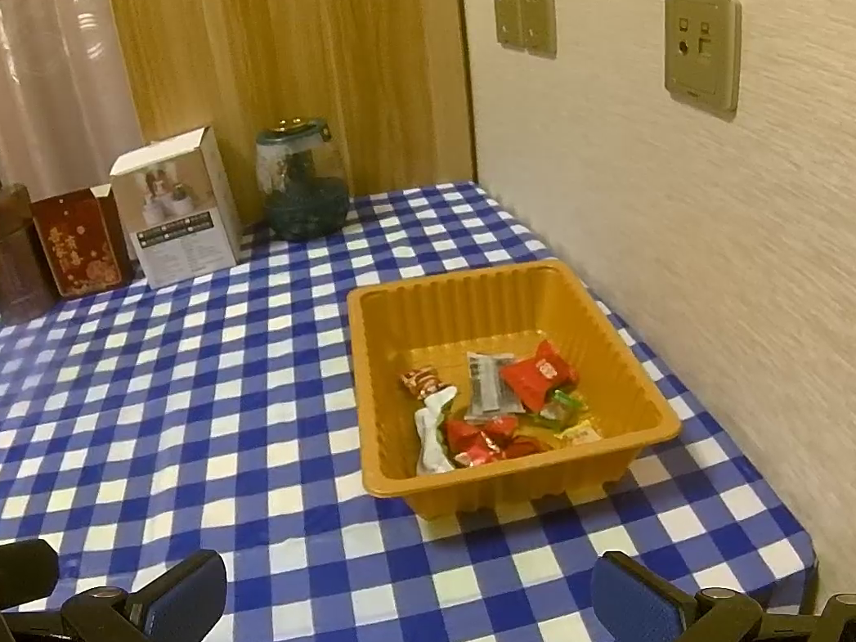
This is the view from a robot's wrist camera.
Could you tell me whether the orange plastic tray at [418, 323] would fit into a gap 3.4 inches wide?
No.

